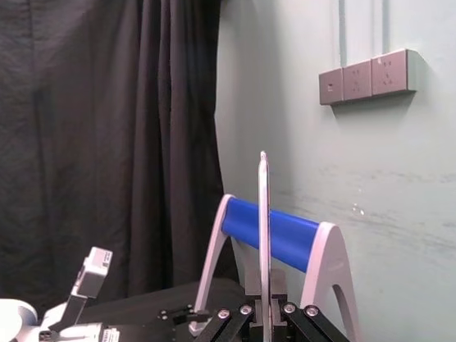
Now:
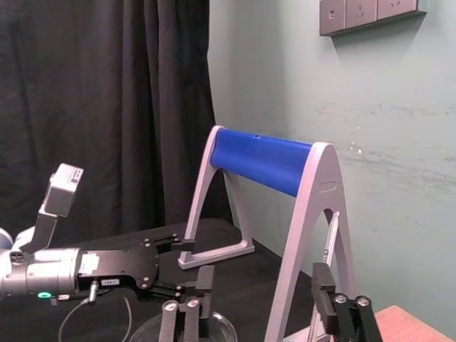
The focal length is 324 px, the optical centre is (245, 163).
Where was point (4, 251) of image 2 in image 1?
[32, 328]
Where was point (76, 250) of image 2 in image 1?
[98, 326]
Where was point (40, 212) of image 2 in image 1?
[72, 293]
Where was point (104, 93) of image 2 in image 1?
[117, 152]
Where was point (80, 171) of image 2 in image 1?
[109, 253]
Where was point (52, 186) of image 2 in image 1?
[86, 271]
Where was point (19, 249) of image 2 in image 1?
[48, 328]
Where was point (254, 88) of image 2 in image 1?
[259, 147]
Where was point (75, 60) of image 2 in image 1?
[90, 122]
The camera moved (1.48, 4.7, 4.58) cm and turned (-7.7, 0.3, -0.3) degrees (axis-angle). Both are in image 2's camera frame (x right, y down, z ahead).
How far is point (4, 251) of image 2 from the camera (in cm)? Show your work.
Same point in image 1: (32, 328)
Lens distortion: small
Corrected for the turn = (32, 328) rotated by (7.7, -0.3, 0.3) degrees = (41, 276)
Disparity in x = 41 - 4 = 37 px
Pixels from centre = 41 - 245 = -204 px
Depth = (focal length * move right - pixels from centre * move ahead) / disparity = (324 * 1.48 - (-204) * 4.58) / 37 = (479.52 - (-934.32)) / 37 = 1413.84 / 37 = 38.2 cm
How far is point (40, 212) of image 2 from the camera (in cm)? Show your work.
Same point in image 1: (72, 293)
Lens distortion: small
Corrected for the turn = (72, 293) rotated by (7.7, -0.3, 0.3) degrees = (77, 244)
Disparity in x = 77 - 40 = 37 px
Pixels from centre = 77 - 245 = -168 px
Depth = (focal length * move right - pixels from centre * move ahead) / disparity = (324 * 1.48 - (-168) * 4.58) / 37 = (479.52 - (-769.44)) / 37 = 1248.96 / 37 = 33.8 cm
